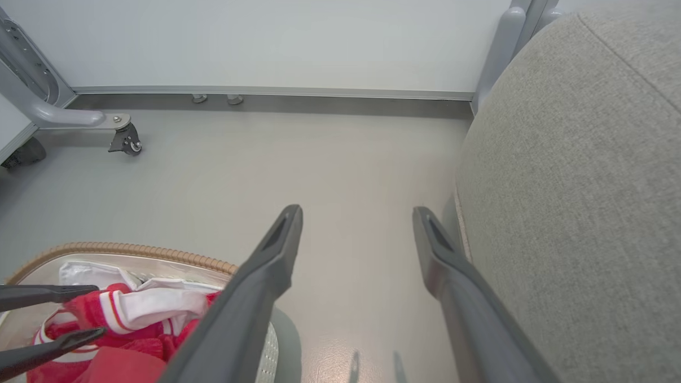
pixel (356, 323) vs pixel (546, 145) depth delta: 18.8 cm.
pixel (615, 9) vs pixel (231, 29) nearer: Pixel (615, 9).
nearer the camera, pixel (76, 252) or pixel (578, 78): Pixel (578, 78).
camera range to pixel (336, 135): 60.8 cm.
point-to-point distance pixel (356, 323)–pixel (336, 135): 38.1 cm.
